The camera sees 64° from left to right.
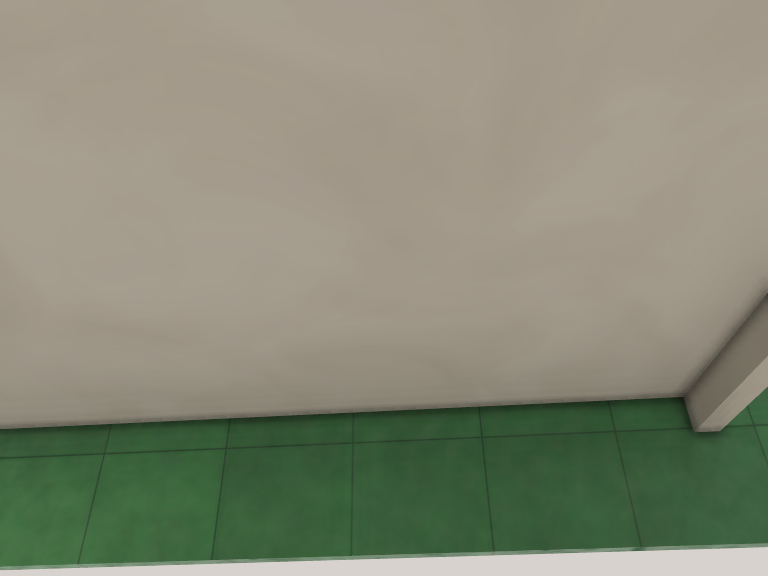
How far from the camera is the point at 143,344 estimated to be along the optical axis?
1.233 metres

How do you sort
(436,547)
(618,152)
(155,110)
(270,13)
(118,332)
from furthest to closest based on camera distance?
(436,547), (118,332), (618,152), (155,110), (270,13)

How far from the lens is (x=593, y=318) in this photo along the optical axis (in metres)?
1.169

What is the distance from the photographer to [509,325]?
3.896ft

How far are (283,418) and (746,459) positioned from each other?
1.108 m

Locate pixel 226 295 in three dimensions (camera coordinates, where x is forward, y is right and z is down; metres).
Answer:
(1.083, -0.280, 0.013)

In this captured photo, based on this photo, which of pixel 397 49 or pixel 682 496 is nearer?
pixel 397 49

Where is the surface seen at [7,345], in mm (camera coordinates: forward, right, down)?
(1229, -760, 116)

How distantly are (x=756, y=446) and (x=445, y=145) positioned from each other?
1.152m

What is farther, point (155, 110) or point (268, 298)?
point (268, 298)

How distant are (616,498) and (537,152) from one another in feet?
3.080

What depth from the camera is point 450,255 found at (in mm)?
990

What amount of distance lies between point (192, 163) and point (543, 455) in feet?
3.499

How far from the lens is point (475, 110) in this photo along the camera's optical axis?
29.12 inches

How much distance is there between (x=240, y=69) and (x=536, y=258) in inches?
21.83

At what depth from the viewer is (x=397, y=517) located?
1.407 metres

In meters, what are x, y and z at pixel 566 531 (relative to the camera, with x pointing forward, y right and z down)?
(1.358, 0.407, 0.543)

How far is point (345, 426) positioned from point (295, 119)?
967mm

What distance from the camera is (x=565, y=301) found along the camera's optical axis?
111.5cm

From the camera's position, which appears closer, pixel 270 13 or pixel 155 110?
pixel 270 13

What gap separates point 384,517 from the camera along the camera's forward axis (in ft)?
4.626

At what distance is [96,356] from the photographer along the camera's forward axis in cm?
127.5

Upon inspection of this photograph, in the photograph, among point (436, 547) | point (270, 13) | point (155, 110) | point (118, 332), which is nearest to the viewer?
point (270, 13)
